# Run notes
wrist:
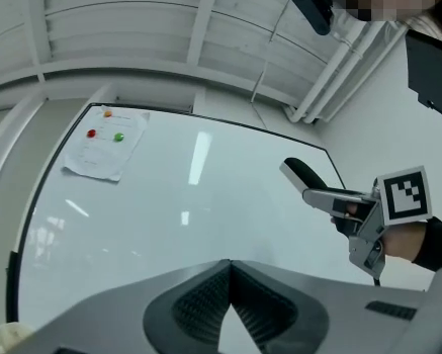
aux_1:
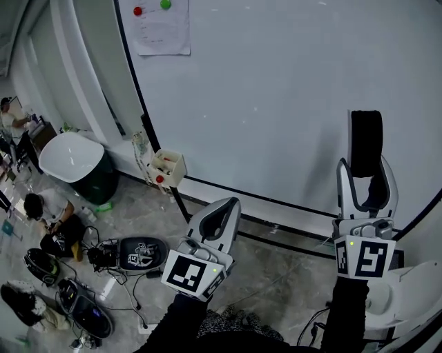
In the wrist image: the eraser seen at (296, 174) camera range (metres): 0.27
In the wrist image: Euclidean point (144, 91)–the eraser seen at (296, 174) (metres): 1.58
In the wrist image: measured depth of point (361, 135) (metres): 1.22
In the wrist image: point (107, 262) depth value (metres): 0.26
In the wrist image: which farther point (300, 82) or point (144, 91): point (300, 82)
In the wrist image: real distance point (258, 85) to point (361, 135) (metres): 1.20
